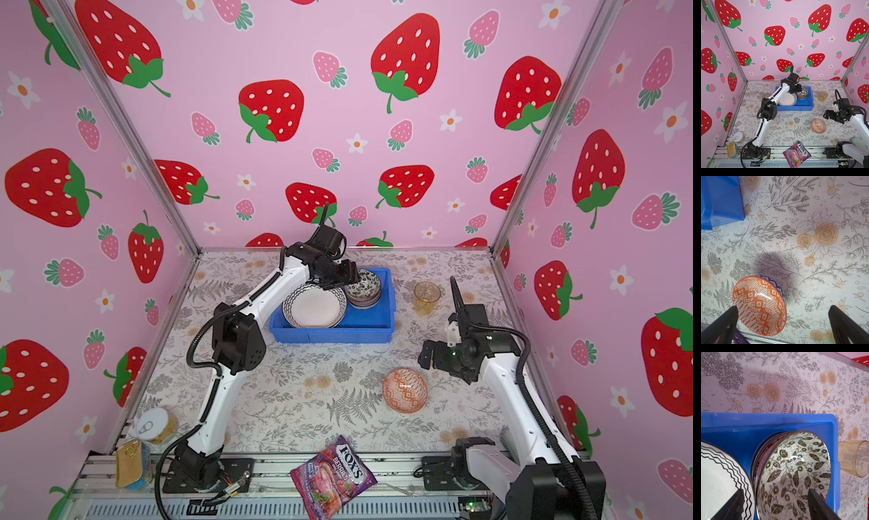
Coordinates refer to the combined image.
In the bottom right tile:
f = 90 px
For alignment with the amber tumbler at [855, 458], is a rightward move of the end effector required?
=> Yes
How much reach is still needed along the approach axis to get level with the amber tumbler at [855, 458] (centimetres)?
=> Roughly 10.3 cm.
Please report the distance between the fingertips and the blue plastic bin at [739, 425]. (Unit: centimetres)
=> 7.4 cm away.
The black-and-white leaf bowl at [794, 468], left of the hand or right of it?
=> The answer is right.
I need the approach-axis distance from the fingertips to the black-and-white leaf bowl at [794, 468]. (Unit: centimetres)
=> I'd say 6.4 cm.
